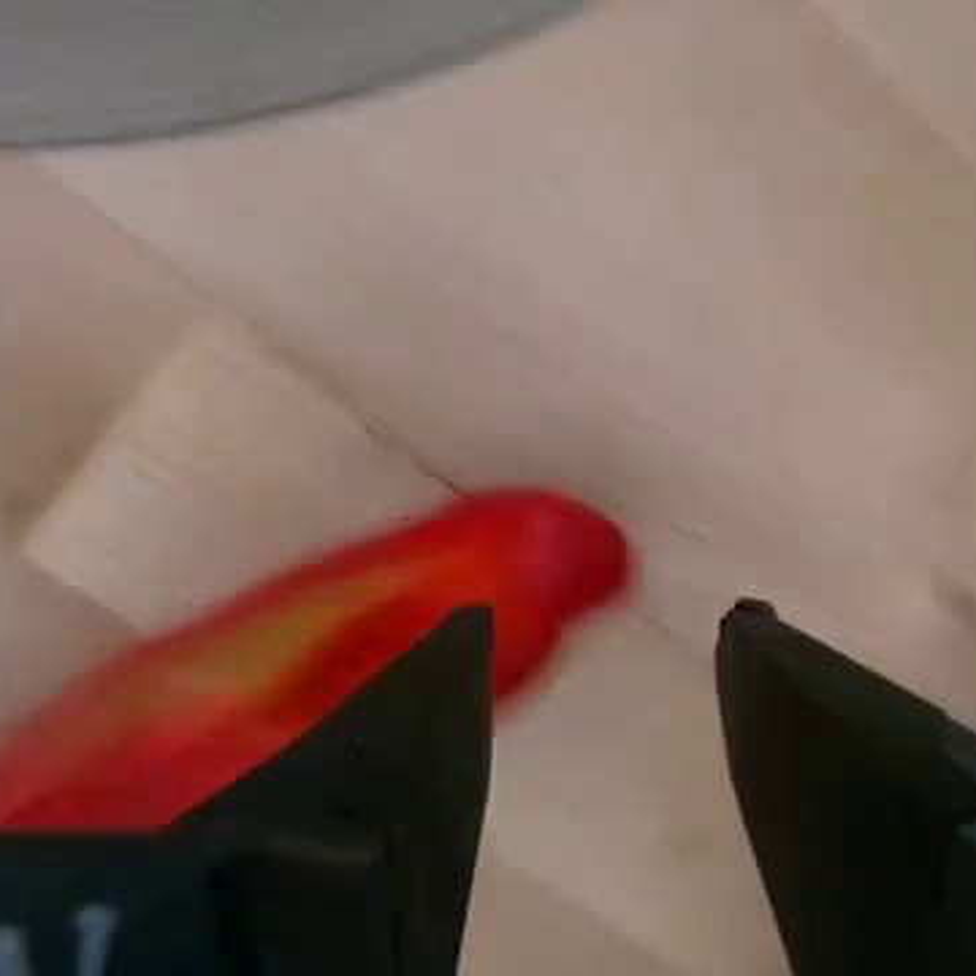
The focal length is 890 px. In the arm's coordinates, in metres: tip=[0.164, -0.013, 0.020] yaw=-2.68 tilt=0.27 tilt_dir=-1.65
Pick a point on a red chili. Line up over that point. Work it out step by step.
Red chili: at (296, 676)
Going straight down, the gripper lands at: (578, 588)
Offset right in the picture ≈ -0.041 m
Offset up in the picture ≈ -0.009 m
Picture right, in the arm's axes = (cos(yaw), sin(yaw)) = (cos(-2.68), sin(-2.68)) = (-0.895, -0.445)
Picture up, in the arm's axes = (-sin(yaw), cos(yaw)) = (0.445, -0.895)
Move = offset right × picture right + offset up × picture up = -0.041 × (-0.895, -0.445) + (-0.009) × (0.445, -0.895) = (0.033, 0.026) m
Target = tip + move = (0.164, -0.013) + (0.033, 0.026) = (0.197, 0.013) m
Length of the move = √(0.033² + 0.026²) = 0.042 m
Already lined up (within 0.02 m)? 0.042 ≥ 0.02, so no
